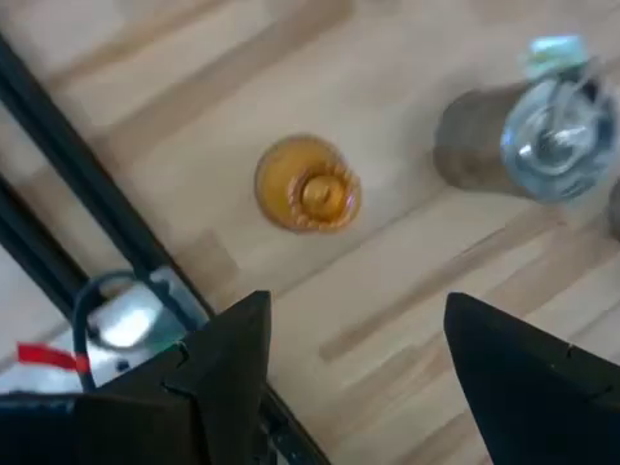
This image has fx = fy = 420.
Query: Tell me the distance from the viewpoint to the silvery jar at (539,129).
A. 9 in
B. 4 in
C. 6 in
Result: A
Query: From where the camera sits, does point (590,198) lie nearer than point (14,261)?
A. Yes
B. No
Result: B
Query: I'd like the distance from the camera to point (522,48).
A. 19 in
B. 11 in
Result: B
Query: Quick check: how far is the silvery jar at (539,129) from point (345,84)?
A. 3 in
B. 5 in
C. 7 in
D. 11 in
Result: B
